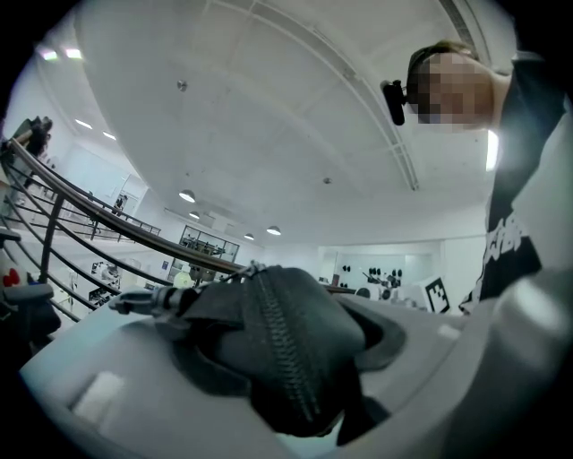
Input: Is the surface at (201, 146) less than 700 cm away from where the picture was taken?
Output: Yes.
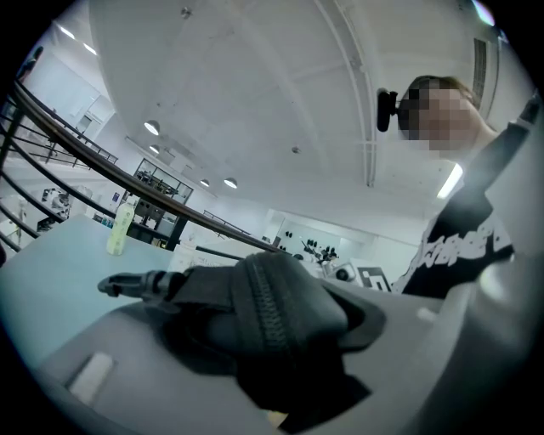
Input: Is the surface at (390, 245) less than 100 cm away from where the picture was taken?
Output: No.
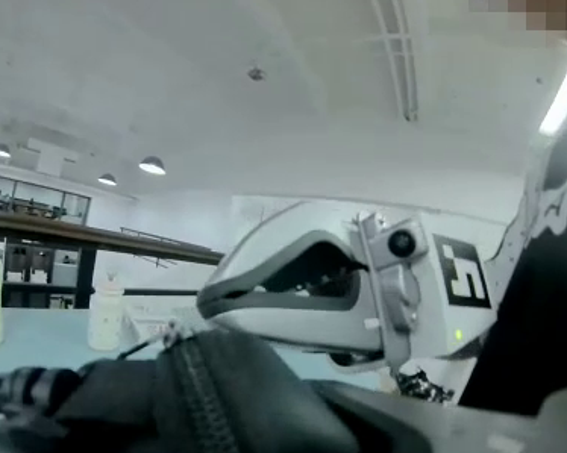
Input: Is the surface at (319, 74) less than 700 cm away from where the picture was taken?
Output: Yes.
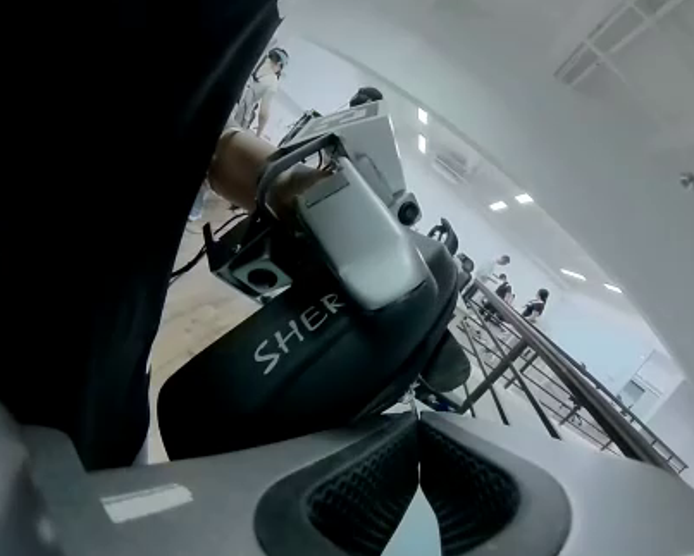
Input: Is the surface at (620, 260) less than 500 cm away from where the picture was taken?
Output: Yes.
